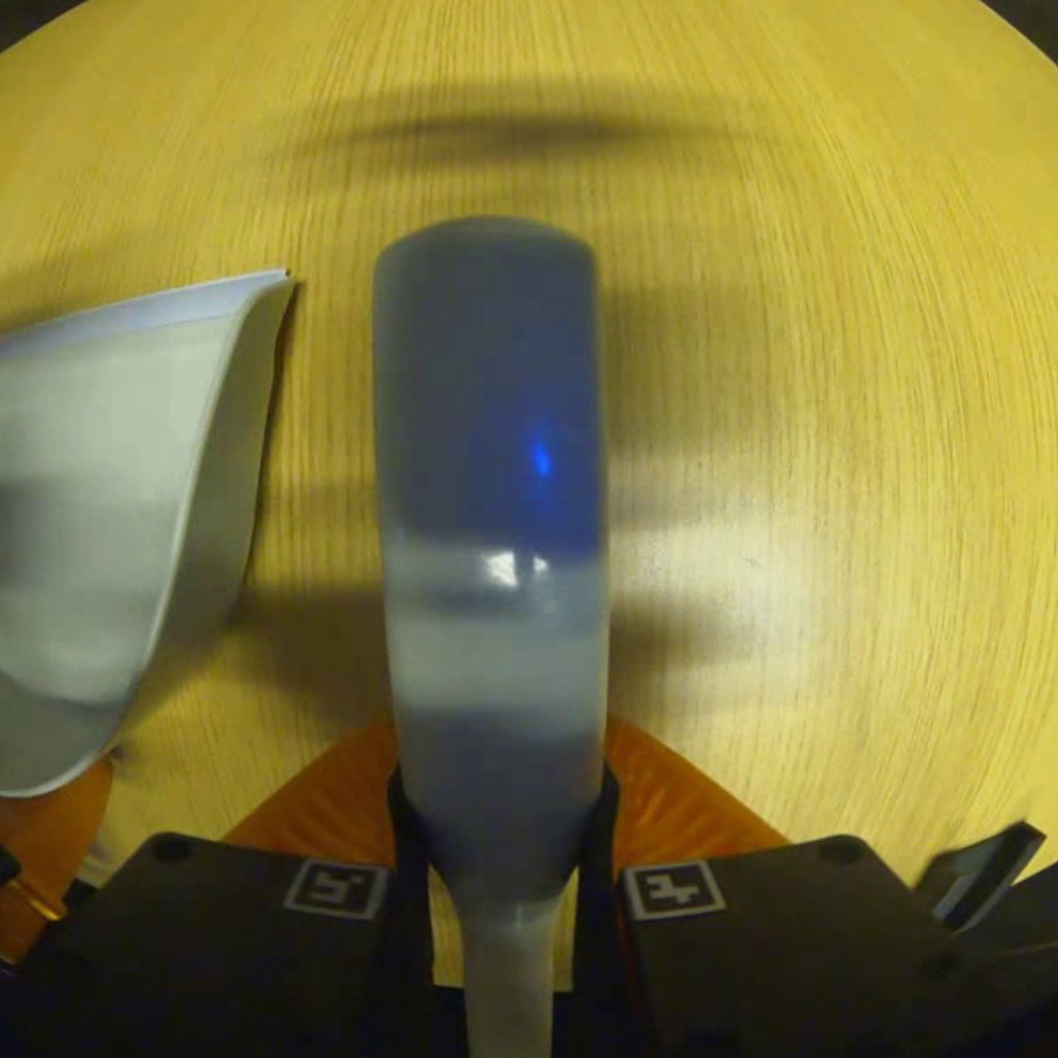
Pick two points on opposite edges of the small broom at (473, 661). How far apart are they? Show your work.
True span ~ 3.5 cm
Opposite edges: (389, 664), (607, 657)
Span in the image = sqrt((607 - 389)**2 + (664 - 657)**2) = 218 px
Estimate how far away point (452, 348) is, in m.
0.08
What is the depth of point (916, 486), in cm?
12.6
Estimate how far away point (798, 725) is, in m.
0.13
